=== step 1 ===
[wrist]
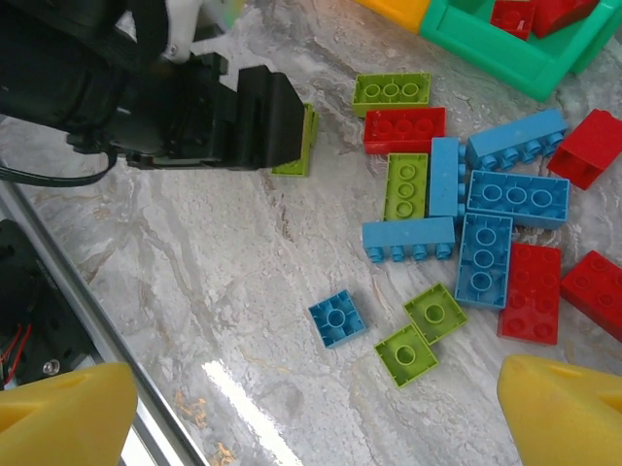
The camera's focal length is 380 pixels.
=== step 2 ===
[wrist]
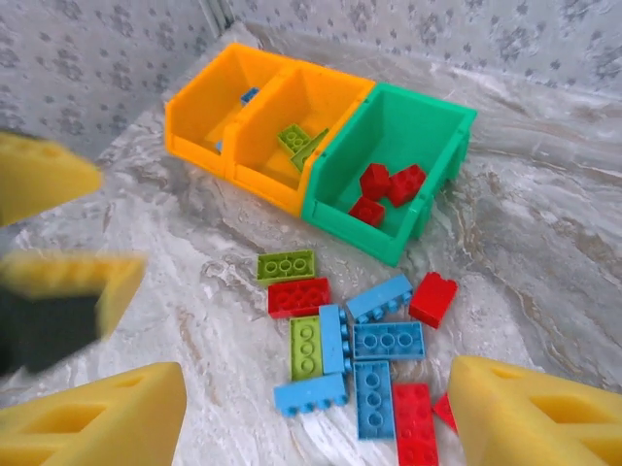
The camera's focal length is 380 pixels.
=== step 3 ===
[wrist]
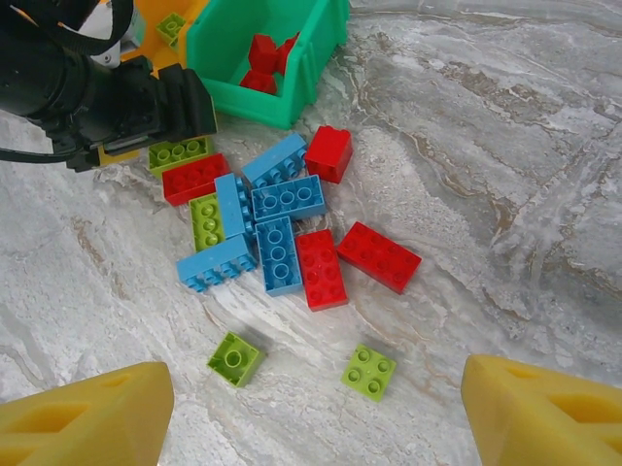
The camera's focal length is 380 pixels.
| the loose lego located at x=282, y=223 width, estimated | 1.2 in |
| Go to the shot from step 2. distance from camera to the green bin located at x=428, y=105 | 16.3 in |
